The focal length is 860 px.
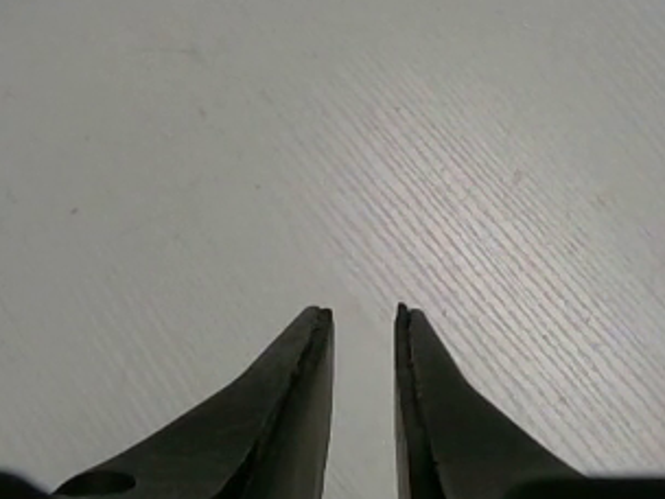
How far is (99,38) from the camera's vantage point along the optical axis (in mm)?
356

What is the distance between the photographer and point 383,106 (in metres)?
0.339

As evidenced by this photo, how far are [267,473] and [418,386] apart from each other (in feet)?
0.099

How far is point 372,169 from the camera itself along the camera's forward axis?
33.4cm

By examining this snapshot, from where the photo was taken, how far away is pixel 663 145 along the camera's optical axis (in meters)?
0.326

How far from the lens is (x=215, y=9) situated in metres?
0.355

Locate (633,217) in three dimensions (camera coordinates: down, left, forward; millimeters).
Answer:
(-12, -115, 320)

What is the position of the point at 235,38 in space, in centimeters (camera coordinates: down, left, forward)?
(-8.6, 3.9, 35.1)

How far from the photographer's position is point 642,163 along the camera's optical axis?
0.325m

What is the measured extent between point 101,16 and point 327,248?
0.137 meters

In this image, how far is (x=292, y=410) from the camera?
100 millimetres

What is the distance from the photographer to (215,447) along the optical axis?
88mm

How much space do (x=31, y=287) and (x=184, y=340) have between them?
63mm

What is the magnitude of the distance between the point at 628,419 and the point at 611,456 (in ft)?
0.049

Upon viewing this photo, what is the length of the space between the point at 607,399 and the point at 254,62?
18.9cm

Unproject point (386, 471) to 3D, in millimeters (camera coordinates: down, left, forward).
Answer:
(79, -20, 307)

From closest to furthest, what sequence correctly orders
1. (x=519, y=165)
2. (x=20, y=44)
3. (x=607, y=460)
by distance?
(x=607, y=460), (x=519, y=165), (x=20, y=44)

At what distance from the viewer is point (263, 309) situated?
32.5cm

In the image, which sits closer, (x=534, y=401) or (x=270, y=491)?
(x=270, y=491)

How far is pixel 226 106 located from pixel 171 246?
6.0cm

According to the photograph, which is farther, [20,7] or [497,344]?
[20,7]

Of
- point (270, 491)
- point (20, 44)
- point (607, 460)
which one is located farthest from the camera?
point (20, 44)

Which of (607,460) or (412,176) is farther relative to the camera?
(412,176)
